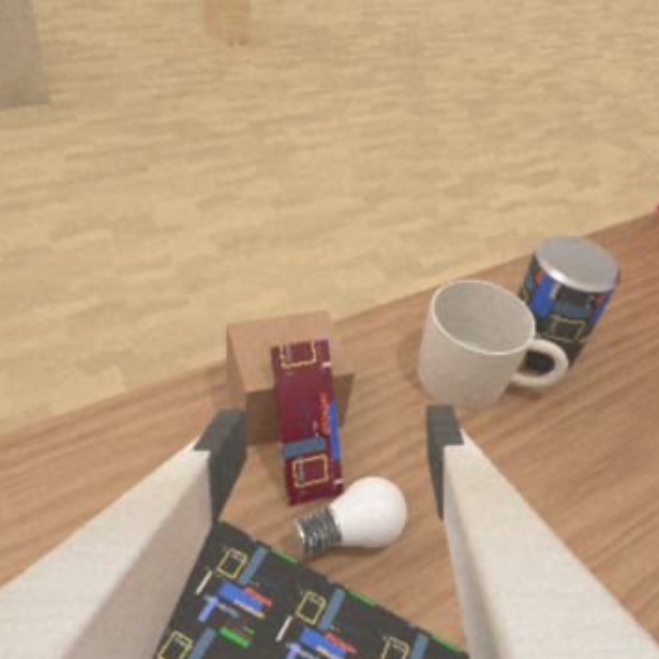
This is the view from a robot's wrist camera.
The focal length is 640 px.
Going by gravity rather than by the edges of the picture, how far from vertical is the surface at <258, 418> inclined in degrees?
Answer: 0°
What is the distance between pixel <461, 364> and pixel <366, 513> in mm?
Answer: 144mm
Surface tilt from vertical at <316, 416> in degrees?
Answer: 38°
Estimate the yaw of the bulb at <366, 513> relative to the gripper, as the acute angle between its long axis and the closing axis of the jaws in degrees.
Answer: 25°
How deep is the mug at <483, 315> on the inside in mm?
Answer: 69mm
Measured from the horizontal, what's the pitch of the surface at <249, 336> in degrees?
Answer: 0°
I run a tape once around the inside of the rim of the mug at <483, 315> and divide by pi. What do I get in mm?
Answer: 83mm
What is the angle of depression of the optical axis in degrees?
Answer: 45°
